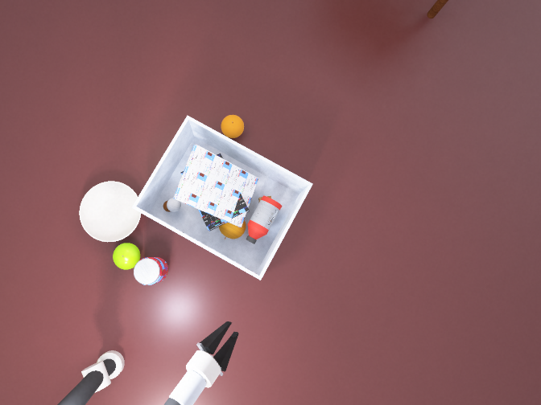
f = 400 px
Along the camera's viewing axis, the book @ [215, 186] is 4 ft out.
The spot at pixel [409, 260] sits 4 ft from the camera.
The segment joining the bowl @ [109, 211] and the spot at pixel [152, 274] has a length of 1 ft.
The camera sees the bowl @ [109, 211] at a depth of 4 ft.
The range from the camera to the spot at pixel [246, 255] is 4 ft.
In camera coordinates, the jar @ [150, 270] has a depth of 3 ft.
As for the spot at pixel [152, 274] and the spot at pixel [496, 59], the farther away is the spot at pixel [496, 59].
